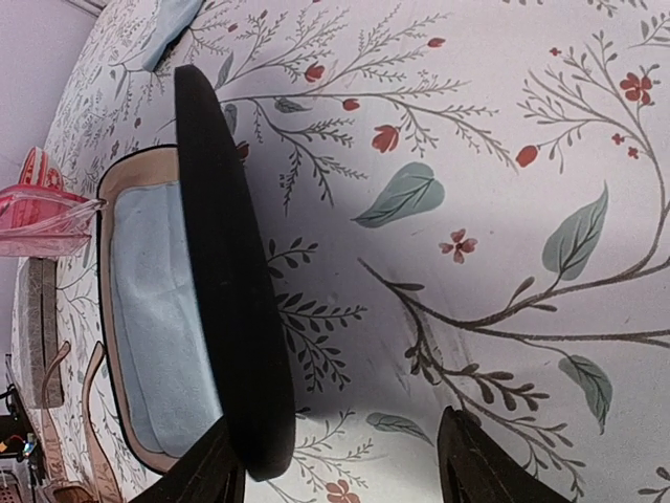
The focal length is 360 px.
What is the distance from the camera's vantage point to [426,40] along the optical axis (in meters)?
0.13

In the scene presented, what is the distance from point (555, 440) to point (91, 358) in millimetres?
300

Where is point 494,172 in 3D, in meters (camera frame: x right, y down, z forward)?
(0.051, -0.025, 0.107)

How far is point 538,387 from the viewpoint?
0.09 m

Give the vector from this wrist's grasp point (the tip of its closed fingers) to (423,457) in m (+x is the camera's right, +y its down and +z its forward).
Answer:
(0.028, 0.017, 0.010)

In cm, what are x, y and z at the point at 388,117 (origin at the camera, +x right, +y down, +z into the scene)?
(2.0, -5.0, 13.0)

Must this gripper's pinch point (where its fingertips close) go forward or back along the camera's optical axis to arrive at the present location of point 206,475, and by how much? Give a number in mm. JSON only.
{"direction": "back", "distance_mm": 28}

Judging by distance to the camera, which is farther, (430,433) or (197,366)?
(197,366)

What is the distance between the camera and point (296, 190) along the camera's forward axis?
147 millimetres

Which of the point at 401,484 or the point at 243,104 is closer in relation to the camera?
the point at 401,484

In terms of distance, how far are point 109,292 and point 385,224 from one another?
0.13m

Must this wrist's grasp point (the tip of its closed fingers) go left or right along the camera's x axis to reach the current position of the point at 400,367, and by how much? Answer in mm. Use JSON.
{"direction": "right", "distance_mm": 20}

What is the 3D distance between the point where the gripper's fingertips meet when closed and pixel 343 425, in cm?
2.9

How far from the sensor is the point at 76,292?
26.3cm

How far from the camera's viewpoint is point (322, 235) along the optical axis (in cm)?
13.6

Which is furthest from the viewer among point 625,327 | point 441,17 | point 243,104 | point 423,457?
point 243,104

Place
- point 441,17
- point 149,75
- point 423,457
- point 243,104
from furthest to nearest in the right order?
point 149,75 → point 243,104 → point 441,17 → point 423,457

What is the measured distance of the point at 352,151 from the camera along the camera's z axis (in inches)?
5.35

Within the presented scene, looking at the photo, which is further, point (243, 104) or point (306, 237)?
point (243, 104)

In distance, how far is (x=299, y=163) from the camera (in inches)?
5.83

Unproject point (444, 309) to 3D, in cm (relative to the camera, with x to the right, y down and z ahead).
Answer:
(3.4, 1.9, 10.9)

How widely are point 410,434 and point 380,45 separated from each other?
15.3cm

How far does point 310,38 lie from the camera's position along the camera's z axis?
15.9cm

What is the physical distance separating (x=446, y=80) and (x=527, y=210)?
0.06 meters

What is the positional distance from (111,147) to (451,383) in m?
0.32

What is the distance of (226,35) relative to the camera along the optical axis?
7.89 inches

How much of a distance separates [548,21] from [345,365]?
15.2 cm
